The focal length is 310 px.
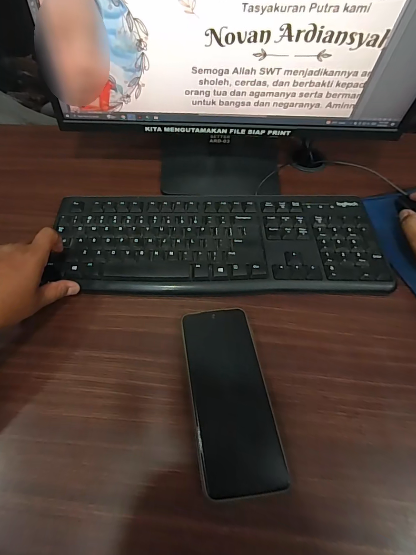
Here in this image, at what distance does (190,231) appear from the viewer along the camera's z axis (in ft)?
1.363

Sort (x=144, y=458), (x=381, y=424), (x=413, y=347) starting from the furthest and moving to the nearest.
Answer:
(x=413, y=347) → (x=381, y=424) → (x=144, y=458)

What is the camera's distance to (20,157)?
500 mm

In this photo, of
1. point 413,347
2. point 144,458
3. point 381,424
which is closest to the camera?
point 144,458

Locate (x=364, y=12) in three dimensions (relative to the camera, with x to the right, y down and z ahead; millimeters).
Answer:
(168, -286, 309)

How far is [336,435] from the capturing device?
0.346 meters

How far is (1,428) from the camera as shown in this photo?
32.0 centimetres

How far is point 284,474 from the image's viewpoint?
31.6cm

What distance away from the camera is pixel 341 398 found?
362mm

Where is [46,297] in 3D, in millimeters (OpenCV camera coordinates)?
(-182, 20, 330)

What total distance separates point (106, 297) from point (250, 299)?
0.179 meters

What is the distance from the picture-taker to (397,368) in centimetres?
38.3

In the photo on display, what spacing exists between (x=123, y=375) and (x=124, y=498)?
0.327 feet

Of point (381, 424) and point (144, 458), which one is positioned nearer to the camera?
point (144, 458)

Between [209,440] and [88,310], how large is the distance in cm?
19.0

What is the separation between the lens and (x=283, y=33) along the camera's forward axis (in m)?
0.321

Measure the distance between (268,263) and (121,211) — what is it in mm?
214

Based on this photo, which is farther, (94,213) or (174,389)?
(94,213)

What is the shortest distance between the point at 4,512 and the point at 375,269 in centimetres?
45.5

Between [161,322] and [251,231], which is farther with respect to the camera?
[251,231]

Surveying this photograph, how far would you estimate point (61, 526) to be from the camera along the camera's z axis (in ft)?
0.959

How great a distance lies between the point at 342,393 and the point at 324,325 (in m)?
0.069

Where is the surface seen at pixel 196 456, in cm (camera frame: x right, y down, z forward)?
(-1.5, 15.9, 32.1)
